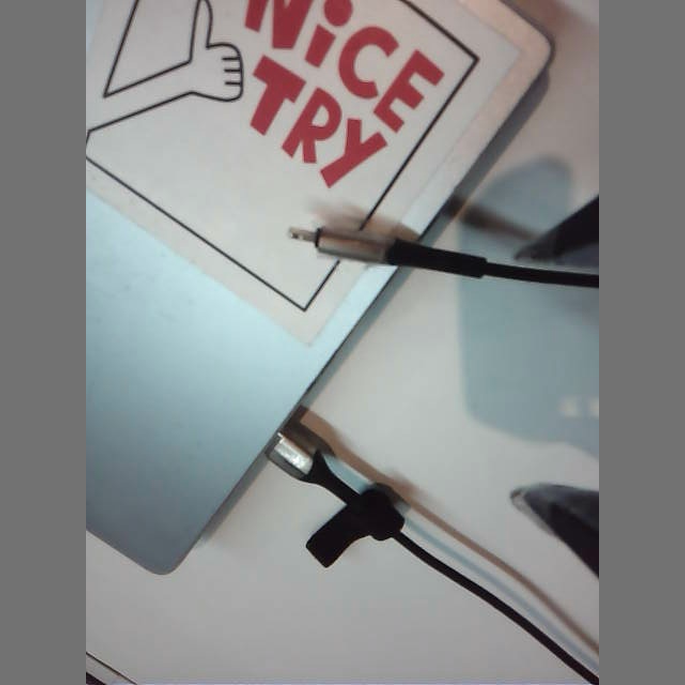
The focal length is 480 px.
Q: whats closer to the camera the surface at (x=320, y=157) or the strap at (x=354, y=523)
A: The surface at (x=320, y=157)
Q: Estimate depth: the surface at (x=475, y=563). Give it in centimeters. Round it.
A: 19 centimeters
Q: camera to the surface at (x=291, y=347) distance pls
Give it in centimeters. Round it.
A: 15 centimeters
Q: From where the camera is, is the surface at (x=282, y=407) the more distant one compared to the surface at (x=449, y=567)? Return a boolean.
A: False
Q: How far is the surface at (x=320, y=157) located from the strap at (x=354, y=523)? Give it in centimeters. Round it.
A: 13 centimeters
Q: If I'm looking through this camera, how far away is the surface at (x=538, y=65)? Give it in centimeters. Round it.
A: 11 centimeters
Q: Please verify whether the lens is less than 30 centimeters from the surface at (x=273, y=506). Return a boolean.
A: True
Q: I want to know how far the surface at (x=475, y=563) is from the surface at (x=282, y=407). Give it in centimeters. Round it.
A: 10 centimeters
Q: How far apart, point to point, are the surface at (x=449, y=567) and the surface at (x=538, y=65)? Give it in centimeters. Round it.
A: 16 centimeters
